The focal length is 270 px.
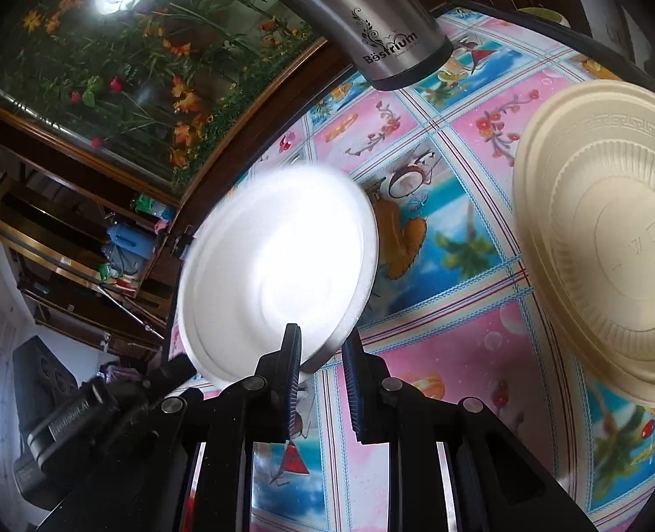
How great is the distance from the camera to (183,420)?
58 mm

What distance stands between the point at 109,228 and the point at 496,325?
190.9 centimetres

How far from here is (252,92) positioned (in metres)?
0.939

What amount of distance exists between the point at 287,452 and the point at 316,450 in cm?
3.2

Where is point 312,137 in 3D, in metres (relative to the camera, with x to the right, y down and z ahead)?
(-0.020, -0.182, 0.347)

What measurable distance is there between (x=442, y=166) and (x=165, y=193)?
4.880ft

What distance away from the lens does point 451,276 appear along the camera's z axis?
14.5cm

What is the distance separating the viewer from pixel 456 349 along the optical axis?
0.126 meters

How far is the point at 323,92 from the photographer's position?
0.391 metres

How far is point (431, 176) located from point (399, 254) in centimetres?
6.5

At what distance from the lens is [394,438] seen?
0.058 m

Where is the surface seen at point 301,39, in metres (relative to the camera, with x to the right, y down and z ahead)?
(-0.090, -0.884, 0.762)

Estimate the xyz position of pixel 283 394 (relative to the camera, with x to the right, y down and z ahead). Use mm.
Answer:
(-14, 40, 76)

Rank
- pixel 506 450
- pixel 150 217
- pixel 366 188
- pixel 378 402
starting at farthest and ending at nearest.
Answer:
1. pixel 150 217
2. pixel 366 188
3. pixel 378 402
4. pixel 506 450

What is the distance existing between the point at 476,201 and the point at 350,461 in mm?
183

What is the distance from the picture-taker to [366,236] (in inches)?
4.98

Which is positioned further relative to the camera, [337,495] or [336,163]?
[336,163]

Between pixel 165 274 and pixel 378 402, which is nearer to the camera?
pixel 378 402

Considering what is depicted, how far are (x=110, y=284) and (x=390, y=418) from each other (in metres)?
2.329

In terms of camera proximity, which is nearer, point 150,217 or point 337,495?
point 337,495

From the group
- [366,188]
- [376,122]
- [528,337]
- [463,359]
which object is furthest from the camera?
[376,122]

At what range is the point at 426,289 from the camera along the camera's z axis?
0.503ft

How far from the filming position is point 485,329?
119 mm
